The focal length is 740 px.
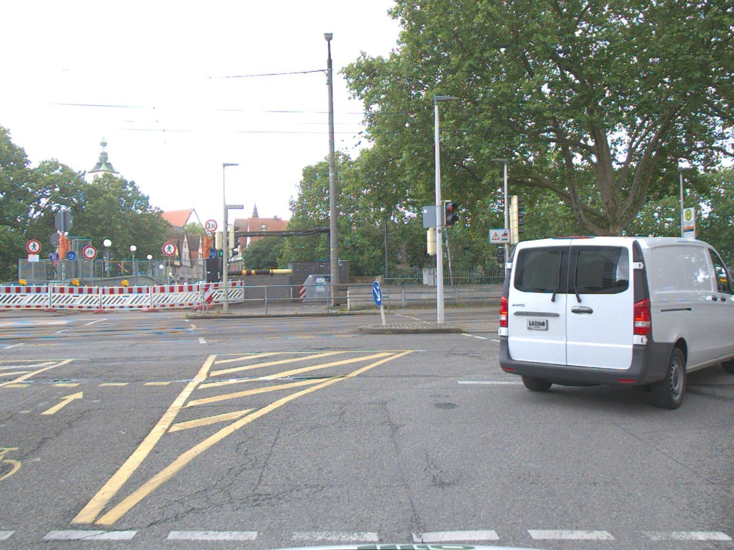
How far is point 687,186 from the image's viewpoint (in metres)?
35.1

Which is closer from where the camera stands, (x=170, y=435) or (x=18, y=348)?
(x=170, y=435)

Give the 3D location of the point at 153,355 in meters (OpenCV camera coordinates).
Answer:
(-3.91, 1.41, 13.65)

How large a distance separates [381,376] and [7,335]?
13235mm

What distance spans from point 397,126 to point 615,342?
2551 centimetres

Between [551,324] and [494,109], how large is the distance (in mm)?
22051

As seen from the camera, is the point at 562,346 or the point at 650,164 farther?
the point at 650,164

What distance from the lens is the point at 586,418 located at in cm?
788

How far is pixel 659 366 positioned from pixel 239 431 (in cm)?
439

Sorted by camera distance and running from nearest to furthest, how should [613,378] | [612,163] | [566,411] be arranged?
[613,378] → [566,411] → [612,163]

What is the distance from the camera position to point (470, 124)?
2837 centimetres

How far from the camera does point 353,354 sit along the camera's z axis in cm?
1314

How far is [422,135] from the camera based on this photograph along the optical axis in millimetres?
30867

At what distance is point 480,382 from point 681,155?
97.7ft

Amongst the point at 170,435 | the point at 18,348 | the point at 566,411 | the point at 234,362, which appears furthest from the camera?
the point at 18,348

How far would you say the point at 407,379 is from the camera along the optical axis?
10.3 meters

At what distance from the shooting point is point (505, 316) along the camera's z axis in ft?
28.0

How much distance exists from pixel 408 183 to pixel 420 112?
312 centimetres

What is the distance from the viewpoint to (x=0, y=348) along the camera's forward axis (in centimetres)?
1591

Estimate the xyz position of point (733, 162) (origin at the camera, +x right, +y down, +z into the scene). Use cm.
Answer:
(2141, -628, 4294)

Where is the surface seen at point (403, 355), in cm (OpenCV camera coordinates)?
(64, 134, 1281)

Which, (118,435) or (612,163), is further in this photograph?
(612,163)

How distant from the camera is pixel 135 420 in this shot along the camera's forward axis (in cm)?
766
